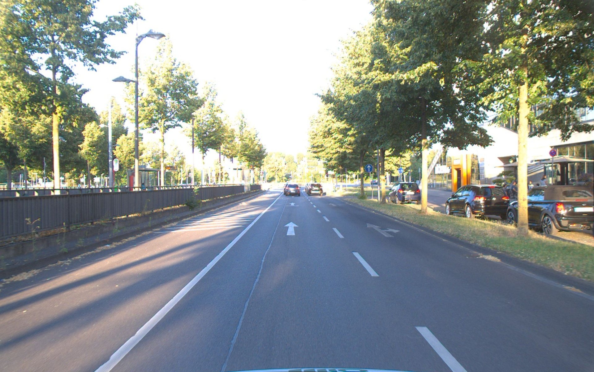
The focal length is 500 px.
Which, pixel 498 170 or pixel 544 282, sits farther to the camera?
pixel 498 170

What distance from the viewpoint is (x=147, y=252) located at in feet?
38.3

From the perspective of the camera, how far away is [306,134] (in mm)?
62767

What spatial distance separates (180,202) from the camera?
23556 millimetres

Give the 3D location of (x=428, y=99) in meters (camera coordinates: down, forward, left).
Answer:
(-3.14, 19.79, -5.01)

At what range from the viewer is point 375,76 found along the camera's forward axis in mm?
20190

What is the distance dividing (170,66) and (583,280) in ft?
58.4

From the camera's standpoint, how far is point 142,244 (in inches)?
520

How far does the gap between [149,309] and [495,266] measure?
22.5ft

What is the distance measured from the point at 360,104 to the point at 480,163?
3247cm

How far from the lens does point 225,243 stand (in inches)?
516

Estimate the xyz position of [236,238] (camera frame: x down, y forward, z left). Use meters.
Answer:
(1.53, 14.46, 1.89)

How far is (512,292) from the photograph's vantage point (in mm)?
7540

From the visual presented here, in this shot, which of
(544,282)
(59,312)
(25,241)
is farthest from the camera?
(25,241)

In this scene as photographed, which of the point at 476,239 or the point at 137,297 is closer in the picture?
the point at 137,297

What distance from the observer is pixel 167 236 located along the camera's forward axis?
49.2ft

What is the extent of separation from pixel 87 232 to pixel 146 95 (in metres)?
10.8

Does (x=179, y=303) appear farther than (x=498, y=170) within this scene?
No

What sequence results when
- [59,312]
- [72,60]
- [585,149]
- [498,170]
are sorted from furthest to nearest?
[498,170]
[585,149]
[72,60]
[59,312]

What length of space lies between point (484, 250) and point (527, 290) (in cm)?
395

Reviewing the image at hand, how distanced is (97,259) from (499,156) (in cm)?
4195

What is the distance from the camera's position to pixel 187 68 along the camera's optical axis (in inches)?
896

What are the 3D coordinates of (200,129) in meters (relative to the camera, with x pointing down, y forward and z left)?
(-3.16, 31.01, 6.28)
